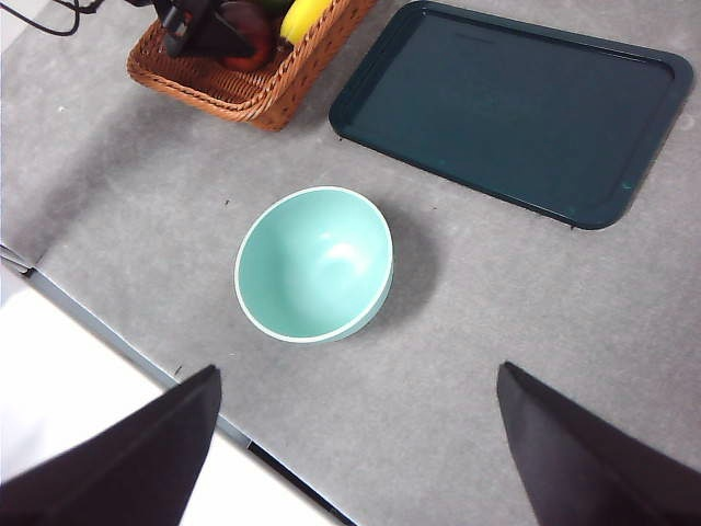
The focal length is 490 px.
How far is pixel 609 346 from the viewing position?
322 mm

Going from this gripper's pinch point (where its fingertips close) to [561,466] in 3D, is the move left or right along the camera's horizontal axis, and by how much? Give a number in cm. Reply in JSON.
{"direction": "right", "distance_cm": 3.6}

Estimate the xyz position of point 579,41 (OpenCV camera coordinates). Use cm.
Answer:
(18.4, -18.4, 41.3)

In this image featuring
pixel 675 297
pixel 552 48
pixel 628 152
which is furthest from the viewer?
pixel 552 48

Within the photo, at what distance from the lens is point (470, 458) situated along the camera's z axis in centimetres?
32.0

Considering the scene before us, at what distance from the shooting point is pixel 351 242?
38.8 centimetres

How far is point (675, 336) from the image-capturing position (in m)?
0.313

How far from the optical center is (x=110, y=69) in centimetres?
59.9

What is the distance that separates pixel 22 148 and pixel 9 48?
21.6cm

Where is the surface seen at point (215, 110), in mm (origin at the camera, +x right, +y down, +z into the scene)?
(-124, -131, 428)

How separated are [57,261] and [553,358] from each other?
468 millimetres

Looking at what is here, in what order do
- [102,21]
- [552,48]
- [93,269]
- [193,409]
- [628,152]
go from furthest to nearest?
1. [102,21]
2. [93,269]
3. [552,48]
4. [628,152]
5. [193,409]

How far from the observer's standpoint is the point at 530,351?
13.17 inches

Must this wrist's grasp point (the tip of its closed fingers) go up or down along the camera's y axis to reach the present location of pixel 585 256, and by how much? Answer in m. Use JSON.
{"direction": "up", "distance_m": 0.033}

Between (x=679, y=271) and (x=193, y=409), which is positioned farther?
(x=679, y=271)

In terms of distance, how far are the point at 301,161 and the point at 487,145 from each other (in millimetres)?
168

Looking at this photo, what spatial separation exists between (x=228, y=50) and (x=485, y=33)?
236mm

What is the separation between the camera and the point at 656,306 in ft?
1.060

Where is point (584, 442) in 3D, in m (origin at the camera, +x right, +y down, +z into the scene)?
(0.038, 0.030, 0.084)

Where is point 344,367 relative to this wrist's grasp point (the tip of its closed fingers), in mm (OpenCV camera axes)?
(-12, 50, 246)

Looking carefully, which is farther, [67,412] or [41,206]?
[41,206]

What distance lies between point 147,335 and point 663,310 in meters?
0.398

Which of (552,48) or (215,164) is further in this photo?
(215,164)

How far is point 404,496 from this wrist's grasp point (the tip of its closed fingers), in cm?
23.5

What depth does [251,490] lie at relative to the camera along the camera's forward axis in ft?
1.154

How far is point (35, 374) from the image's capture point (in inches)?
17.71

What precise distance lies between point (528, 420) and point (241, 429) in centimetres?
31.1
